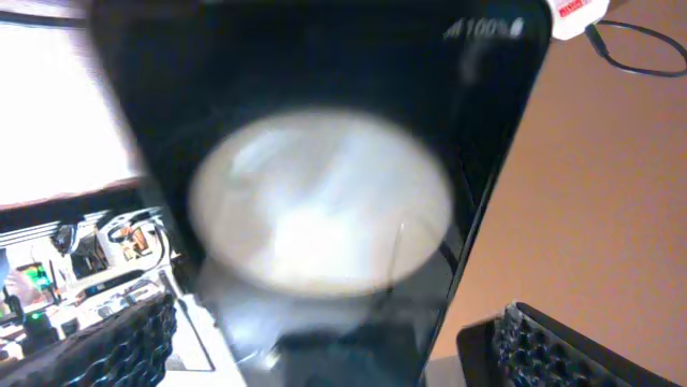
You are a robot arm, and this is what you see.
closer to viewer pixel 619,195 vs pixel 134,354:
Pixel 134,354
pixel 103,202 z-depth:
0.377m
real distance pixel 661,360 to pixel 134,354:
0.925m
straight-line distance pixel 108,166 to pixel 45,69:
0.166m
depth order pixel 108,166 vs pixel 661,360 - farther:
Pixel 661,360
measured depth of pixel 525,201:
0.739m
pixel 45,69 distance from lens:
0.175m
